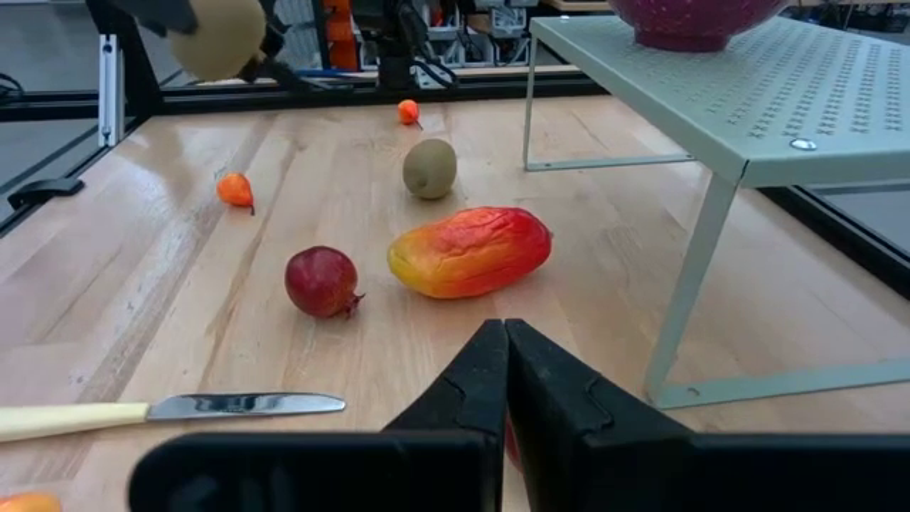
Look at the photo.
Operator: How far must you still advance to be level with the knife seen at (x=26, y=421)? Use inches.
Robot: 4.1 inches
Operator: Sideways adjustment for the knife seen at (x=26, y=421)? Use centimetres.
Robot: Left by 24.7 centimetres
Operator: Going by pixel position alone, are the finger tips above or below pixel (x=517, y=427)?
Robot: Above
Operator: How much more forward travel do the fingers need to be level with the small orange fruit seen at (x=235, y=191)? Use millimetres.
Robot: 341 millimetres
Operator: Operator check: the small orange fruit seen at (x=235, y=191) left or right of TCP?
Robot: Left
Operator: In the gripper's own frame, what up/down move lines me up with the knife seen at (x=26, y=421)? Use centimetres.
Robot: Down by 11.6 centimetres
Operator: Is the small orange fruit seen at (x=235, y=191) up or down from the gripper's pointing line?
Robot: Down
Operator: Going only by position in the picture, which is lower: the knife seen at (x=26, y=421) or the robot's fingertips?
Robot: The knife seen at (x=26, y=421)
